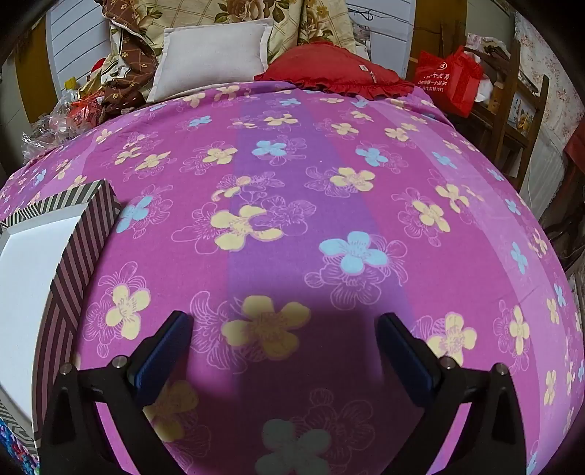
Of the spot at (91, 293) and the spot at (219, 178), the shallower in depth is the spot at (91, 293).
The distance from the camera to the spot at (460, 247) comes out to 143 millimetres.
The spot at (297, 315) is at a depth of 117 millimetres.
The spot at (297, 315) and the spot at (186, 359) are 65 millimetres apart.
